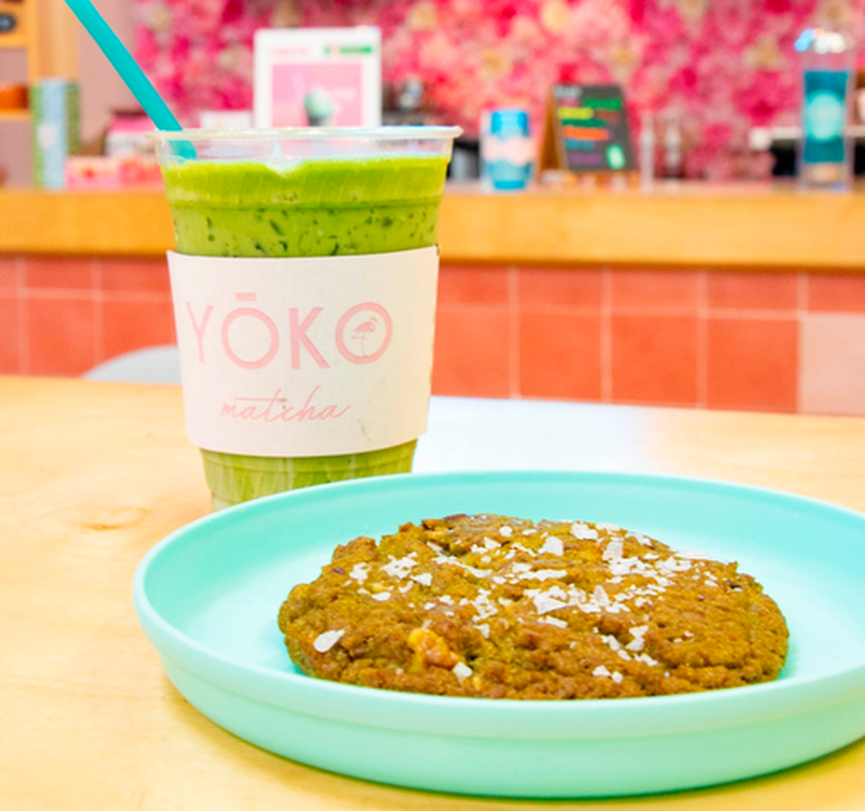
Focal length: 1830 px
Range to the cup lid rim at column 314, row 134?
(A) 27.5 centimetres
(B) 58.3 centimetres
(B) 58.3 centimetres
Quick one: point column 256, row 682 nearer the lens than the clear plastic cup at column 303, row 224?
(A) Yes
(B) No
(A) Yes
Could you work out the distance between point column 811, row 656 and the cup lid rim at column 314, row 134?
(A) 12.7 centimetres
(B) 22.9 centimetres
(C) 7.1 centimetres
(B) 22.9 centimetres
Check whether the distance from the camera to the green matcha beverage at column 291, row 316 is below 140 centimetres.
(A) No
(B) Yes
(B) Yes
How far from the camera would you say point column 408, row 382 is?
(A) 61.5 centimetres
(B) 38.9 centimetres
(A) 61.5 centimetres
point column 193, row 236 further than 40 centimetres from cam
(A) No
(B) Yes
(B) Yes
